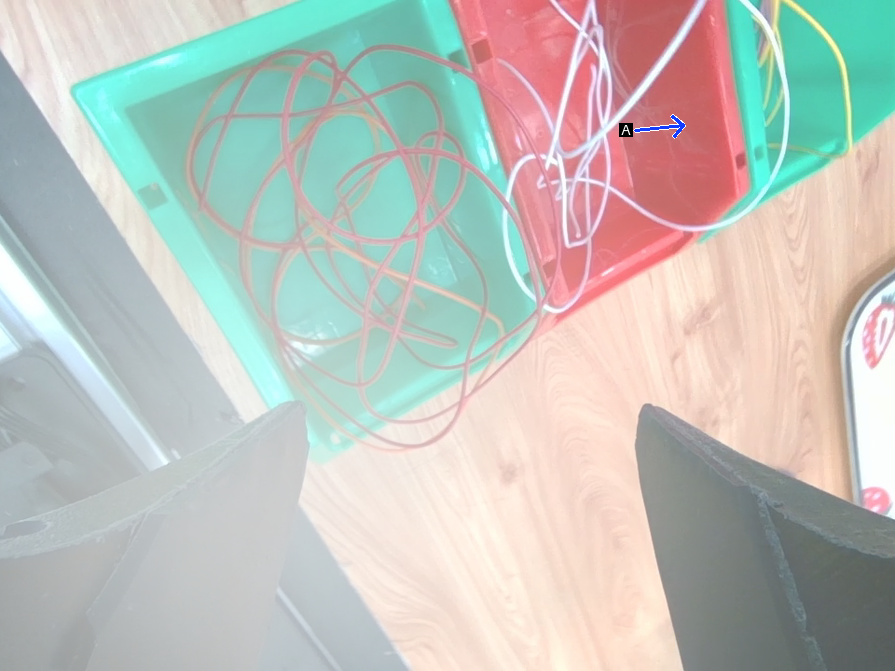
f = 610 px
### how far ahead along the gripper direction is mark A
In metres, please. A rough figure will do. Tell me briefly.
0.19 metres.

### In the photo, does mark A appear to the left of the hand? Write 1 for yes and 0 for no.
0

